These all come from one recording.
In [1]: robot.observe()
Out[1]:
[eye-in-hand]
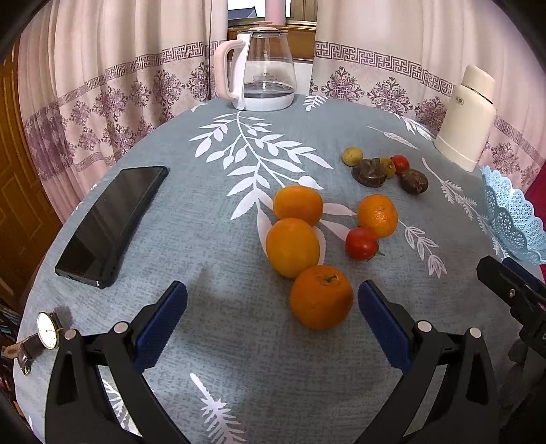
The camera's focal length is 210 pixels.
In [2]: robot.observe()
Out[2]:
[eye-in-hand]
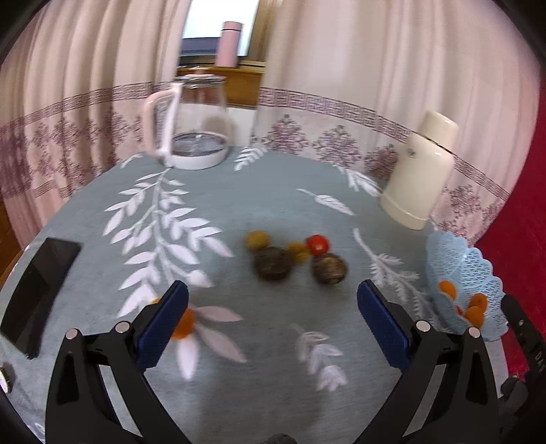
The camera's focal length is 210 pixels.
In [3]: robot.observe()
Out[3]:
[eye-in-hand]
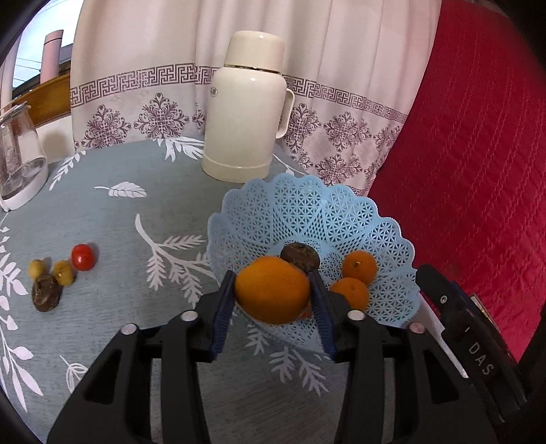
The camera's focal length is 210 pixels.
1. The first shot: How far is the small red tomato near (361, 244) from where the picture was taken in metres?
~0.150 metres
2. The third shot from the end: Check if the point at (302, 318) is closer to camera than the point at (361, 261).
yes
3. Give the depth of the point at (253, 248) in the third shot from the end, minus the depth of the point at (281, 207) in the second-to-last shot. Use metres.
-0.169 metres
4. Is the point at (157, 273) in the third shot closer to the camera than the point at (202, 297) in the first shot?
no
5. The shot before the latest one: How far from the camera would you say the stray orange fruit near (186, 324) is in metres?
~0.143 metres
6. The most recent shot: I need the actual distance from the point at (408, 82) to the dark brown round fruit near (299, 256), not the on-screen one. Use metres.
~0.991 metres
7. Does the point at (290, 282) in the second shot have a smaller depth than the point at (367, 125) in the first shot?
yes
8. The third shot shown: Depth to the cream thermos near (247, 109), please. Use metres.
~0.270 metres
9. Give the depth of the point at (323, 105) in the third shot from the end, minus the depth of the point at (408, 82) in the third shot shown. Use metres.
-0.202 metres
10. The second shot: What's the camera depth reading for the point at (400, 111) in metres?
~0.474 metres
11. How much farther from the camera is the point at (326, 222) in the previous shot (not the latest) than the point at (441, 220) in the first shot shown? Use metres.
0.128 metres
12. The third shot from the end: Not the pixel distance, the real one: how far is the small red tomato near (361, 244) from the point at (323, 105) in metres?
~0.410 metres
